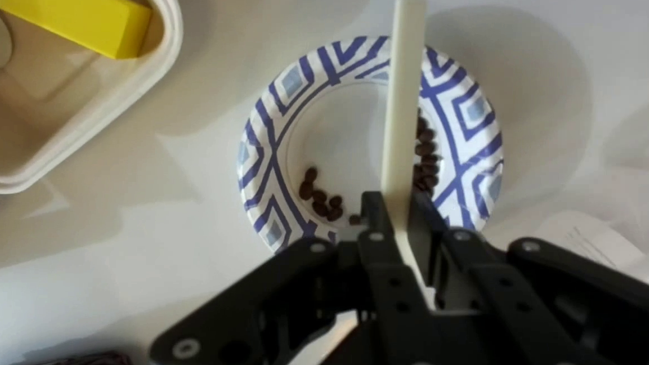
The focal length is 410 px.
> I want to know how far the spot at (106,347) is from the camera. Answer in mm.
308 millimeters
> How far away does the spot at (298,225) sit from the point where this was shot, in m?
0.265 meters
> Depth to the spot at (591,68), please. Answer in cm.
25.2 centimeters
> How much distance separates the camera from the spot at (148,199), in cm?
27.2 centimeters
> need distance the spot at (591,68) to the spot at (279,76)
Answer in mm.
190 millimeters
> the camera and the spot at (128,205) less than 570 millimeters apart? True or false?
true
